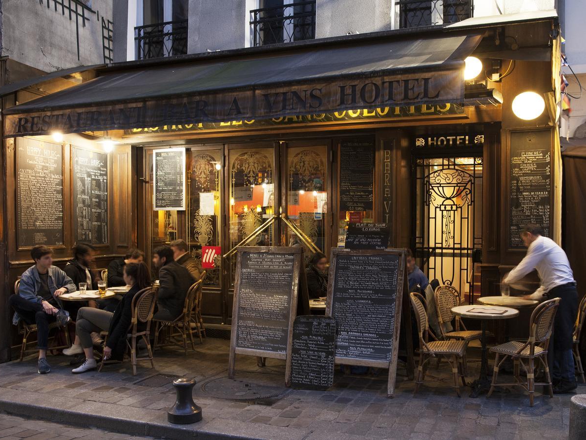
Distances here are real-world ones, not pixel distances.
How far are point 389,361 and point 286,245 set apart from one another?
10.5 feet

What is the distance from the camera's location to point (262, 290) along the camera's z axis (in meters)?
6.81

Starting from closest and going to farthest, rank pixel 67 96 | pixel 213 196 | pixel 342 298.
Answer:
1. pixel 342 298
2. pixel 67 96
3. pixel 213 196

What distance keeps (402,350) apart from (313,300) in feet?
4.11

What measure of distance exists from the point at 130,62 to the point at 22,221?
2967 millimetres

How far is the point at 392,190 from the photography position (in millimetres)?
8011

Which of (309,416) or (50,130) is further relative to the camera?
(50,130)

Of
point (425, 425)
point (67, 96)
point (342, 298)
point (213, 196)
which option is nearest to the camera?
point (425, 425)

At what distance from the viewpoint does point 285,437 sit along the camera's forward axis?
4879 millimetres

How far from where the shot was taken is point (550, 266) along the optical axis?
248 inches

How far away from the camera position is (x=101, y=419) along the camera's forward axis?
5471mm

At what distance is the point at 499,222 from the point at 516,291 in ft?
3.04

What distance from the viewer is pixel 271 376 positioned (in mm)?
6934

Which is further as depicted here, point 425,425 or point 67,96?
point 67,96

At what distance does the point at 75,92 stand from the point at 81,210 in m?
1.91

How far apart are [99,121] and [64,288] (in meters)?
2.24

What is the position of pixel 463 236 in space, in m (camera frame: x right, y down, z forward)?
(2.46, 0.24, 8.40)

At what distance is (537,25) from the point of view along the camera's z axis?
21.2 feet

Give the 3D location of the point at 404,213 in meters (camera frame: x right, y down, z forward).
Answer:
(1.56, -0.09, 8.17)

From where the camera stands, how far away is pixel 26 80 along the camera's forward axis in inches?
313

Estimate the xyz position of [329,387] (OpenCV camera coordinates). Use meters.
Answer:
(0.39, 1.82, 6.33)

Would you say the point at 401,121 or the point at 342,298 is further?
the point at 401,121

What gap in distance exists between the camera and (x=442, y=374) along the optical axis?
6.92 meters
